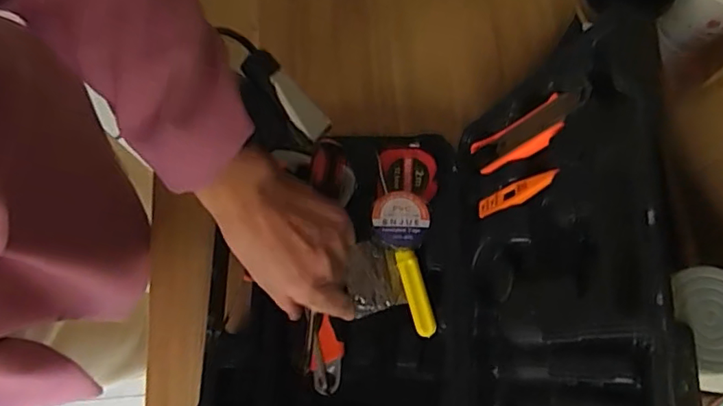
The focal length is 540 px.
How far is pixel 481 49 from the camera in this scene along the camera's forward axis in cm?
56.0

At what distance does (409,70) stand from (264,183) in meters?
0.25

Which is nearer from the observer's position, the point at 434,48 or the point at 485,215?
the point at 485,215

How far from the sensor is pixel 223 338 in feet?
1.57

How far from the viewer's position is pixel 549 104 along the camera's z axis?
38.5 centimetres

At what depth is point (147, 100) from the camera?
35.2 centimetres

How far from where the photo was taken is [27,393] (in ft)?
1.59

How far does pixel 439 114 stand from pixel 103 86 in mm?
304

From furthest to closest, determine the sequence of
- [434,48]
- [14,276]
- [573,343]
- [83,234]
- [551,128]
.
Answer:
1. [434,48]
2. [83,234]
3. [14,276]
4. [551,128]
5. [573,343]

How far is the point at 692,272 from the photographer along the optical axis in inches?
11.74

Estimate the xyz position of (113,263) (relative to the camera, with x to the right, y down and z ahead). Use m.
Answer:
(-0.216, 0.054, 0.491)

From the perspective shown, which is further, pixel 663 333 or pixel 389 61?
pixel 389 61

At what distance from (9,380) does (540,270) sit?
42.4 centimetres

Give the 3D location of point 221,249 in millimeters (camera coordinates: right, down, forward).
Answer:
(-123, 42, 489)

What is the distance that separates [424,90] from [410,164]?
0.338 feet

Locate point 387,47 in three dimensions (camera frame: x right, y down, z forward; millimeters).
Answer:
(29, -166, 583)

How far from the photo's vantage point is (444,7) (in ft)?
1.91

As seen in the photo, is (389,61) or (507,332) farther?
(389,61)

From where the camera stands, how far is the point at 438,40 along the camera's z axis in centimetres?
57.3

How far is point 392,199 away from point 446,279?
0.277 ft

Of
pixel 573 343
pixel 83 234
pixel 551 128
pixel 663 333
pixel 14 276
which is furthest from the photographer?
pixel 83 234

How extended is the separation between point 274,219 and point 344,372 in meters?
0.16

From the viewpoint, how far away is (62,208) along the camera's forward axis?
1.495ft
